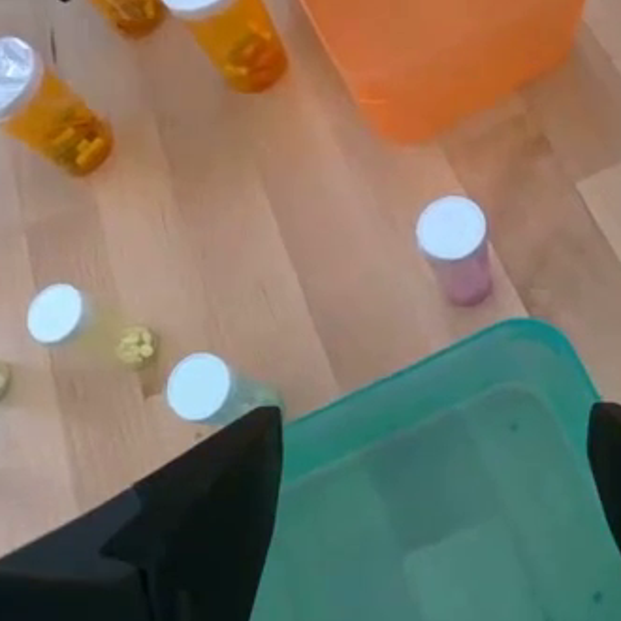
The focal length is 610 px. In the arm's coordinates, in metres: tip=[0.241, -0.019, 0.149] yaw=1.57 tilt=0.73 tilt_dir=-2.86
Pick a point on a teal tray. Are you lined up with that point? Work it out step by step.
Teal tray: at (445, 535)
Going straight down, the gripper lands at: (505, 493)
Error right in the picture ~ -0.027 m
Error up in the picture ~ -0.017 m
Picture right, in the arm's axes = (cos(yaw), sin(yaw)) = (cos(1.57), sin(1.57)) = (0.001, 1.000)
Picture up, in the arm's axes = (-sin(yaw), cos(yaw)) = (-1.000, 0.001)
Move = error right * picture right + error up * picture up = -0.027 * (0.001, 1.000) + (-0.017) * (-1.000, 0.001) = (0.017, -0.027) m
Goal = tip + move = (0.241, -0.019) + (0.017, -0.027) = (0.258, -0.046) m
Distance to move = sqrt(0.017**2 + (-0.027)**2) = 0.032 m
Lined up (within 0.02 m)? 0.032 >= 0.02, so no
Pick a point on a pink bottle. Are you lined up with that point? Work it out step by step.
Pink bottle: at (450, 243)
Going straight down, the gripper lands at: (505, 493)
Error right in the picture ~ -0.011 m
Error up in the picture ~ 0.087 m
Picture right, in the arm's axes = (cos(yaw), sin(yaw)) = (cos(1.57), sin(1.57)) = (0.001, 1.000)
Picture up, in the arm's axes = (-sin(yaw), cos(yaw)) = (-1.000, 0.001)
Move = error right * picture right + error up * picture up = -0.011 * (0.001, 1.000) + 0.087 * (-1.000, 0.001) = (-0.087, -0.011) m
Goal = tip + move = (0.241, -0.019) + (-0.087, -0.011) = (0.154, -0.030) m
Distance to move = sqrt((-0.087)**2 + (-0.011)**2) = 0.088 m
Lined up (within 0.02 m)? 0.088 >= 0.02, so no
